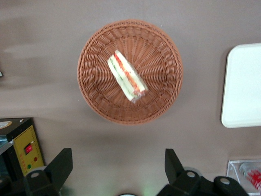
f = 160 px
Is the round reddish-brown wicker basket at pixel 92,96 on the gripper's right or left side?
left
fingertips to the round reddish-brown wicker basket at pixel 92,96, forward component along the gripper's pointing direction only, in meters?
0.317 meters
